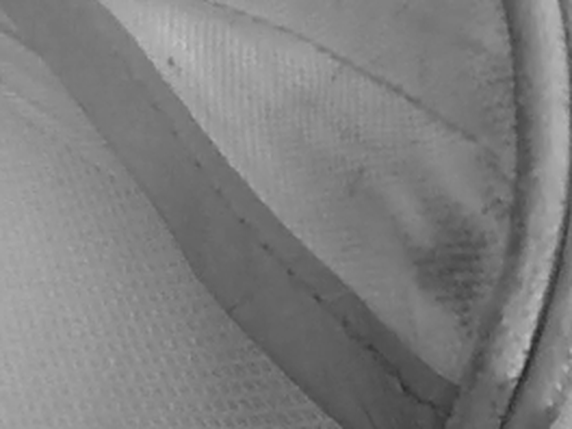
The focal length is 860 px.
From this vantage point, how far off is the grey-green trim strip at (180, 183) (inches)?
4.7 inches, roughly.

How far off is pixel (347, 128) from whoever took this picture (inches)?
Maybe 4.4 inches.

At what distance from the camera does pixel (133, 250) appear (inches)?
I'd say 5.2 inches.

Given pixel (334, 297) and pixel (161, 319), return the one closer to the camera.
The nearer one is pixel (334, 297).

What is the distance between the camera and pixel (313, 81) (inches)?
It's roughly 4.6 inches from the lens.

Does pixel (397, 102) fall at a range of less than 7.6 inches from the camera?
Yes.

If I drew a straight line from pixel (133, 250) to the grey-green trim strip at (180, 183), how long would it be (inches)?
Close to 0.7 inches.

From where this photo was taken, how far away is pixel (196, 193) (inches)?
I'd estimate 4.7 inches.

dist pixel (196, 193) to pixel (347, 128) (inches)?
roughly 0.9 inches

